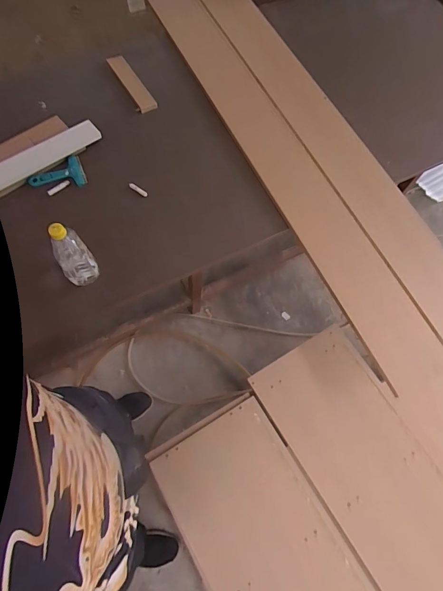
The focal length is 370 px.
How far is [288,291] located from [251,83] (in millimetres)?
796

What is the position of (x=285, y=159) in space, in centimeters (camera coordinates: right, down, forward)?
(23.2, -49.0, 133.2)

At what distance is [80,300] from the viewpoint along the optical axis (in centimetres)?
91.4

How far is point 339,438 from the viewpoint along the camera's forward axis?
3.420 ft

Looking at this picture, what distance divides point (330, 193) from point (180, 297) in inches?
26.22

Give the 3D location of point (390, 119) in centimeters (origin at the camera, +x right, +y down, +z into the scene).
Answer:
(51.9, -54.0, 113.5)

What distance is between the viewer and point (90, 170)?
998 mm

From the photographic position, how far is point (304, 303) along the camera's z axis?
155.7cm

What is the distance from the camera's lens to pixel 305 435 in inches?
41.07

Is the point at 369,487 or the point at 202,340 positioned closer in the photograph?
the point at 369,487

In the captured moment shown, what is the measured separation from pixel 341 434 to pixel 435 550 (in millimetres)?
341

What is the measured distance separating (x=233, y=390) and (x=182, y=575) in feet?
1.99

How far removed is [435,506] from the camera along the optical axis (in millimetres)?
976

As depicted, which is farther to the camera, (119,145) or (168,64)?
(168,64)

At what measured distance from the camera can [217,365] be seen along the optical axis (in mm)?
1435

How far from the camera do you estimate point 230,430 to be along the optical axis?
104.3cm

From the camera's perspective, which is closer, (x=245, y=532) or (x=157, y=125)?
(x=245, y=532)

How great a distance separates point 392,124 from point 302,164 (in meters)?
0.30

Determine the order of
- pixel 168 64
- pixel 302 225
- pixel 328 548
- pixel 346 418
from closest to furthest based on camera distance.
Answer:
pixel 328 548
pixel 346 418
pixel 168 64
pixel 302 225

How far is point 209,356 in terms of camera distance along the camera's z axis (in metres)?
1.45

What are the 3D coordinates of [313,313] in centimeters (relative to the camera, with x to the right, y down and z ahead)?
(38.3, 7.4, 153.4)

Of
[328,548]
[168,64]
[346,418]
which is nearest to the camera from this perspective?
[328,548]

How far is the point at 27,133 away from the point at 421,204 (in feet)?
5.46
